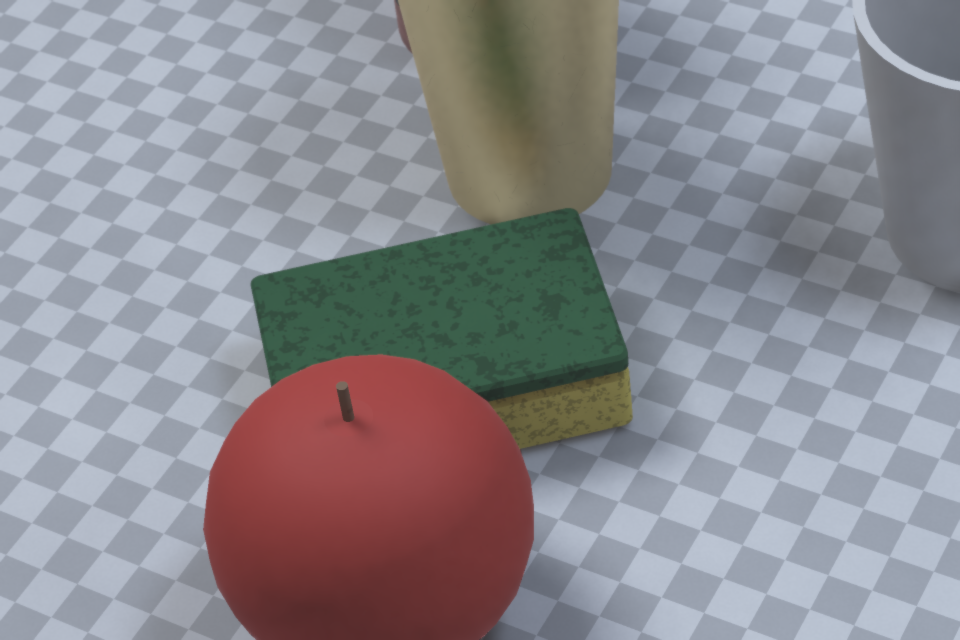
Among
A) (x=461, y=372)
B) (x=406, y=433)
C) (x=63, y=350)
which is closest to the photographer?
(x=406, y=433)

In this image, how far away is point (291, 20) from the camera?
2.292ft

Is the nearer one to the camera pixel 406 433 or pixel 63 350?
pixel 406 433

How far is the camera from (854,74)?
65.6 centimetres

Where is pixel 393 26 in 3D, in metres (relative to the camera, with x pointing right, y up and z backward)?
(-0.026, 0.088, -0.692)

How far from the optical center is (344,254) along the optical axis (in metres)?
0.63

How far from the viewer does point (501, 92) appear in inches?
23.04

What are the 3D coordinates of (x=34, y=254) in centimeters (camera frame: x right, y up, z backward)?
(-12.3, 1.8, -63.8)

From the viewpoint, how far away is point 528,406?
0.56 m

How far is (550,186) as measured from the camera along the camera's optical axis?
2.015ft

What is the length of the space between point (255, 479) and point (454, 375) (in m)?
0.08

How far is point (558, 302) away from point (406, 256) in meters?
0.04

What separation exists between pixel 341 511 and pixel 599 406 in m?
0.10

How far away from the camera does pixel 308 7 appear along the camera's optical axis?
0.70m

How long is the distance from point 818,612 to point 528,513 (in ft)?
0.24

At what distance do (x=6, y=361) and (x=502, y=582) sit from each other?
17.6 centimetres

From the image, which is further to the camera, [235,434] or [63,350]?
[63,350]

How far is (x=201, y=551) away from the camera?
1.836 ft

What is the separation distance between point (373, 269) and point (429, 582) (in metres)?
0.12

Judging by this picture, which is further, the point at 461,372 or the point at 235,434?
the point at 461,372

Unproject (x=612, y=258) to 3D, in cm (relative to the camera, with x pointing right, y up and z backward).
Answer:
(3.5, 1.6, -61.5)

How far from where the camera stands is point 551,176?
61.1 centimetres

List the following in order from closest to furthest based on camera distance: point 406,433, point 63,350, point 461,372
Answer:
point 406,433
point 461,372
point 63,350
